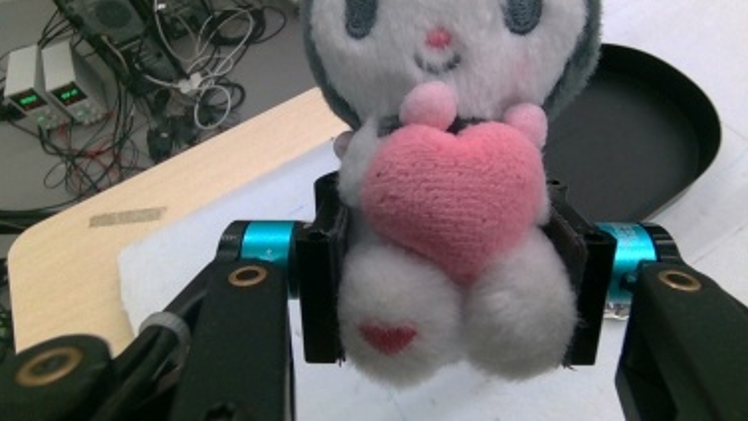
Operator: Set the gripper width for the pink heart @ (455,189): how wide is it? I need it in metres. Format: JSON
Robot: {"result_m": 0.022}
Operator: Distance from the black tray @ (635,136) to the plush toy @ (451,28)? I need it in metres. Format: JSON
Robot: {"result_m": 0.343}
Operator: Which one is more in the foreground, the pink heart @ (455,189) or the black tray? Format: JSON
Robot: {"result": "pink heart"}
